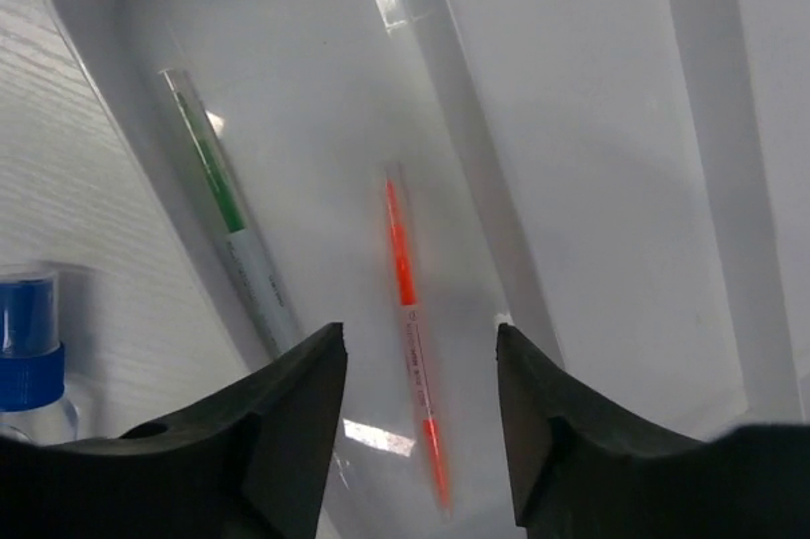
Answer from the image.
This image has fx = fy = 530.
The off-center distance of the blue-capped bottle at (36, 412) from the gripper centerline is 11.6cm left.
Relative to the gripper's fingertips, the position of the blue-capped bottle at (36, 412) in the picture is lower.
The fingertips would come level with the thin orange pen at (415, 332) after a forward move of 3.1cm.
